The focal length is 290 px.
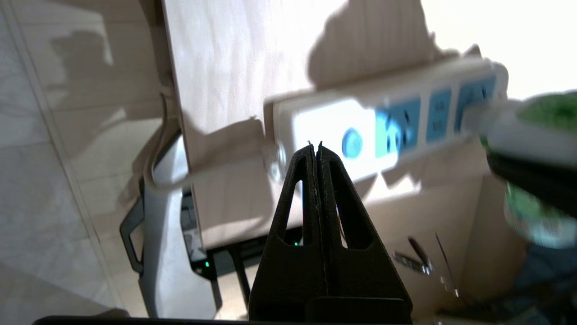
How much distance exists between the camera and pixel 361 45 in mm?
193

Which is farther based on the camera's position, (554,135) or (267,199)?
(267,199)

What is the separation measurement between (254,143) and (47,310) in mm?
1171

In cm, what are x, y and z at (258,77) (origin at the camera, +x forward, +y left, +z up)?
(17.2, 1.8, 5.2)

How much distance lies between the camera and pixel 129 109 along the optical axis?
79.9cm

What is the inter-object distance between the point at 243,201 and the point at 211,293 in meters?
0.788

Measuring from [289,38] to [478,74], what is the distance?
0.399ft

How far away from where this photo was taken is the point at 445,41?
222mm

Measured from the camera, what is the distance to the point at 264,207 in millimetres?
206

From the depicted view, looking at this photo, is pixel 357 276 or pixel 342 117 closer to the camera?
pixel 357 276

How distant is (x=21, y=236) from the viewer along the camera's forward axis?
814mm

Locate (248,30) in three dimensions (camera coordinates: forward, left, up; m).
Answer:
(0.160, 0.022, 0.074)

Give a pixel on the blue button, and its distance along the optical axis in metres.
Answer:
(351, 143), 0.168 metres

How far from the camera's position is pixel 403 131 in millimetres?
180

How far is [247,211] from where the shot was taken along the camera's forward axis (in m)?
0.202

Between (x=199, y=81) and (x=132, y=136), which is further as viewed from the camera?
(x=132, y=136)

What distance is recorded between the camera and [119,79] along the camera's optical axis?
76.1 cm

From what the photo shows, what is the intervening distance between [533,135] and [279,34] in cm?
14.3
